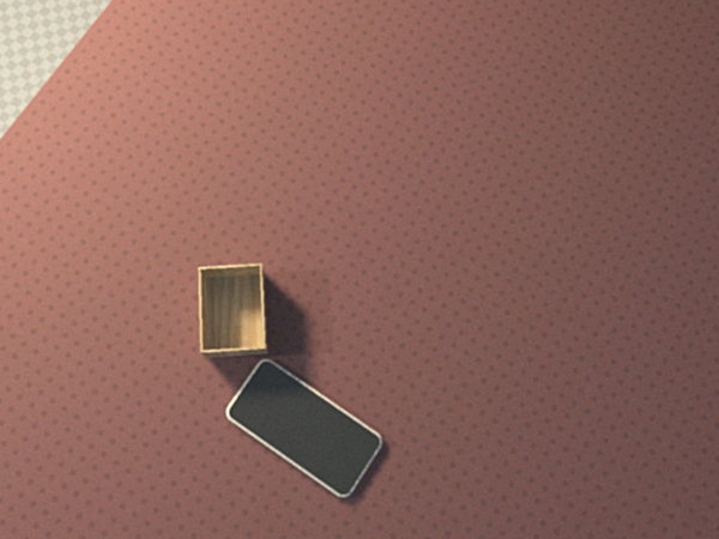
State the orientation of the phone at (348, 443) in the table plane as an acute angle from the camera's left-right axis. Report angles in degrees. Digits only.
34
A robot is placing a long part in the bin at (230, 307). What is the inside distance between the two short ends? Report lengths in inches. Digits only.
3
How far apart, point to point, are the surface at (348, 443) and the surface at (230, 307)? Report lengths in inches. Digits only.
7
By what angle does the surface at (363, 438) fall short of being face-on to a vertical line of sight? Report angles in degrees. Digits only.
0
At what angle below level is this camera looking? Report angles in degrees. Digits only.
77
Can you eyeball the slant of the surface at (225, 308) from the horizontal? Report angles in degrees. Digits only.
0
